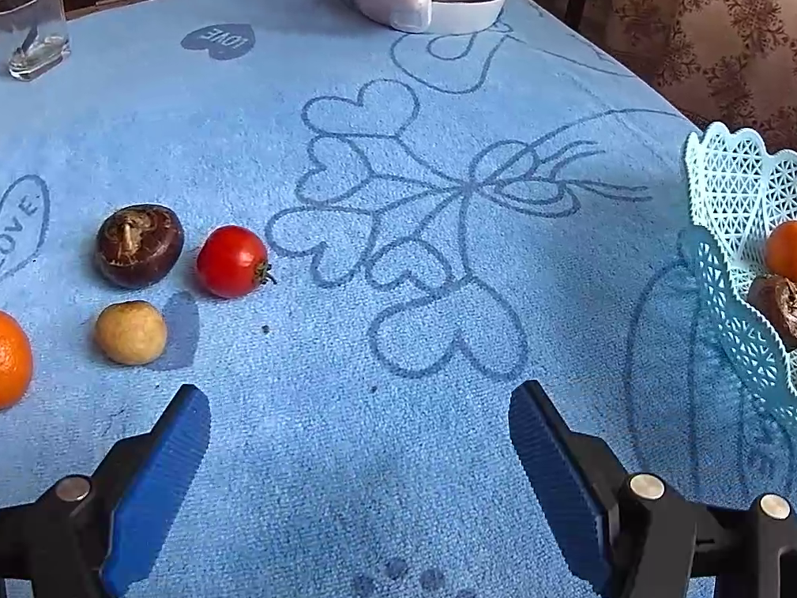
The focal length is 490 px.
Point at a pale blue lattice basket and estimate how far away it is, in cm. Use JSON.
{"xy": [743, 190], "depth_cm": 22.4}
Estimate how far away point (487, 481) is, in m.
0.15
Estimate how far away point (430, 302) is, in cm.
19.7
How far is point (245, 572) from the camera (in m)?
0.13
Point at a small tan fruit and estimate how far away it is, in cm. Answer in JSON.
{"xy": [129, 332], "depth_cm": 16.0}
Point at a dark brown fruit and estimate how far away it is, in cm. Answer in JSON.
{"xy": [137, 240], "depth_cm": 18.9}
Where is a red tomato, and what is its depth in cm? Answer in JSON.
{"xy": [230, 257], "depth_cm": 18.4}
